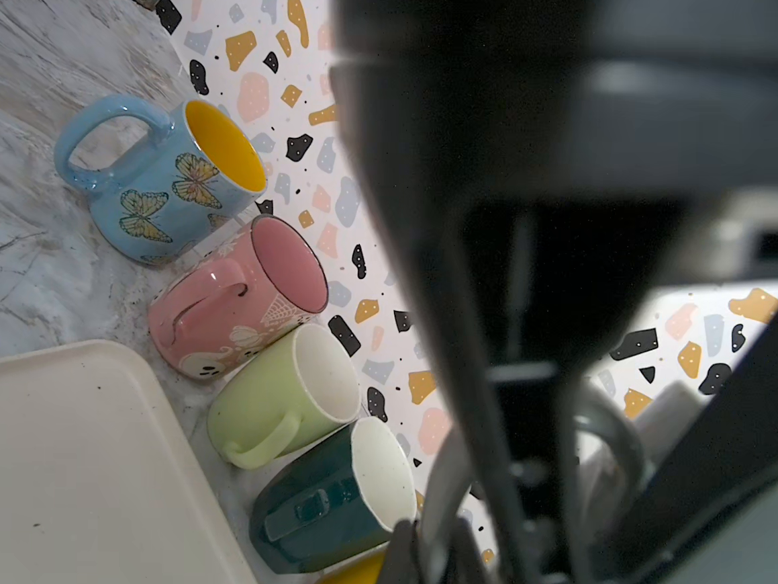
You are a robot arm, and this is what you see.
- the pink mug @ x=256, y=289 depth (from camera): 32.4cm.
- the pink mug @ x=256, y=289 width across: 7.7cm.
